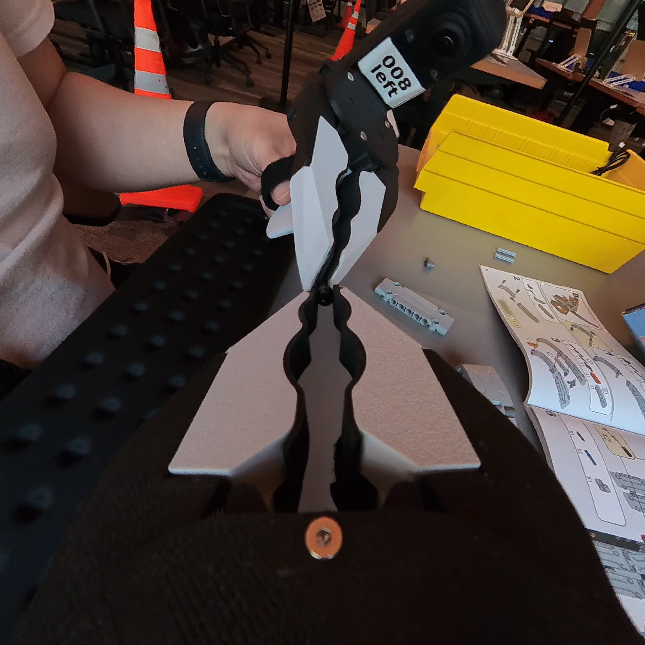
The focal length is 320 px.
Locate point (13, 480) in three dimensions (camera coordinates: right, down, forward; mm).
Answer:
(-129, 66, 136)

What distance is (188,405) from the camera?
0.261 feet

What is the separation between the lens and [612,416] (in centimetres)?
23.7

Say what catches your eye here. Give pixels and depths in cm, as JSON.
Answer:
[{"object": "small black pin", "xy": [323, 295], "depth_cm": 14.5}, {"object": "light grey beam", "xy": [413, 306], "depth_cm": 27.8}]

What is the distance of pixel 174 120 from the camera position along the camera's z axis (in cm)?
27.6

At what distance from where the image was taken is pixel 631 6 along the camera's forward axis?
1.961 metres

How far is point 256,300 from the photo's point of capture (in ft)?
0.758

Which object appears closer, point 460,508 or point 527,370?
point 460,508

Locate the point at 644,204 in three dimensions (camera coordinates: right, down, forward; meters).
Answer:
(0.352, -0.129, 0.333)

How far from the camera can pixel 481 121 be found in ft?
1.598

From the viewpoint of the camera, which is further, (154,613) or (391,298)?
(391,298)

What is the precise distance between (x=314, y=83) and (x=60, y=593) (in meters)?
0.228

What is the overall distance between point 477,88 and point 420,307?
1708 mm

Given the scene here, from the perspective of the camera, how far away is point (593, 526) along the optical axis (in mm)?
182

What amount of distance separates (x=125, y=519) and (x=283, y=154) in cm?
23.5

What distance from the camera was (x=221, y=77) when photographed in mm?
2986

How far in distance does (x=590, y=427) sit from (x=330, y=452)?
195 millimetres

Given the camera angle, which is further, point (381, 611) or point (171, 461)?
point (171, 461)
